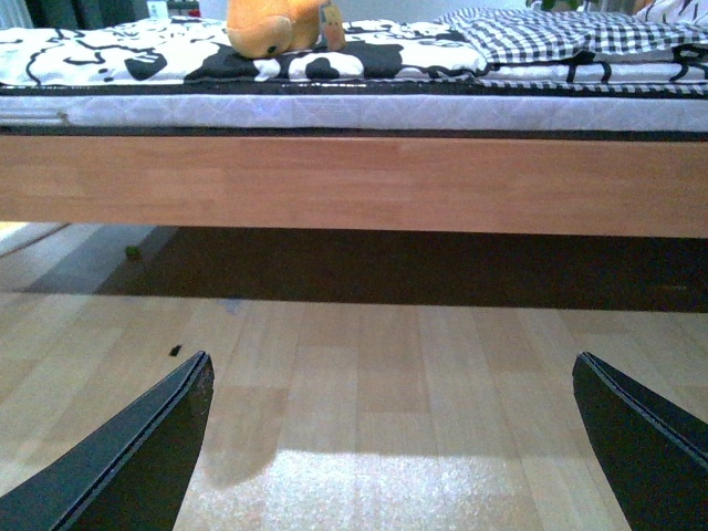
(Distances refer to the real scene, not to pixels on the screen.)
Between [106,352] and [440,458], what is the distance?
0.706m

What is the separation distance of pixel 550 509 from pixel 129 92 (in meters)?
0.963

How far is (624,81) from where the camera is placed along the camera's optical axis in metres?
0.750

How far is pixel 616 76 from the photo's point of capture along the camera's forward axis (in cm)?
74.6

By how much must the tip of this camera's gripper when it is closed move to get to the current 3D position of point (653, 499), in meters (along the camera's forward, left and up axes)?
(-0.022, -0.046, -0.019)

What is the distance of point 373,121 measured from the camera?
29.95 inches

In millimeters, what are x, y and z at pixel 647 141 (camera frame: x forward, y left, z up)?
(737, -496, 219)

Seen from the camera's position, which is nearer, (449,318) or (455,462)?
(455,462)

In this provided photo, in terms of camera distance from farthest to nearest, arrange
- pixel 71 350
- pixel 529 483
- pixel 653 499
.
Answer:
pixel 71 350
pixel 529 483
pixel 653 499

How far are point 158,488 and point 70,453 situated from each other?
1.7 centimetres

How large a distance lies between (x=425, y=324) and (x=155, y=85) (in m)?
0.720

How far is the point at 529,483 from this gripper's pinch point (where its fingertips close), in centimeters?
68.0

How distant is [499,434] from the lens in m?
0.745

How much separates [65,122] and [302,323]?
600 millimetres

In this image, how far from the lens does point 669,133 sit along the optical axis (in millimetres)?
751

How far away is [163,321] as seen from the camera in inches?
39.60

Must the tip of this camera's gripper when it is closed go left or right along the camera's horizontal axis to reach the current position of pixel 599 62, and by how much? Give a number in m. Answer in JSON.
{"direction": "right", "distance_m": 0.411}

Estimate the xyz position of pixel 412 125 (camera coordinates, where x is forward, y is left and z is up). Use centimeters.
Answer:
(76.5, -10.0, 25.2)

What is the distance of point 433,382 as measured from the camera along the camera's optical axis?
854 millimetres

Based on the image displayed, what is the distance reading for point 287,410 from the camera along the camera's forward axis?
79.4cm

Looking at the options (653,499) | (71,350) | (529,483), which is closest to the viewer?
(653,499)

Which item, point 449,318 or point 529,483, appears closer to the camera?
point 529,483

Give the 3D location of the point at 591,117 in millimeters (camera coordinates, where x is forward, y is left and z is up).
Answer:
(742, -403, 260)

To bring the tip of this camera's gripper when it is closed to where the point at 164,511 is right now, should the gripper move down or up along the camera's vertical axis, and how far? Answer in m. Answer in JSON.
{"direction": "down", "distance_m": 0.022}

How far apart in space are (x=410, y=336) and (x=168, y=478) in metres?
0.903

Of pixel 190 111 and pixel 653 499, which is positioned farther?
pixel 190 111

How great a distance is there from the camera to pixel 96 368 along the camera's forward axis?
879 millimetres
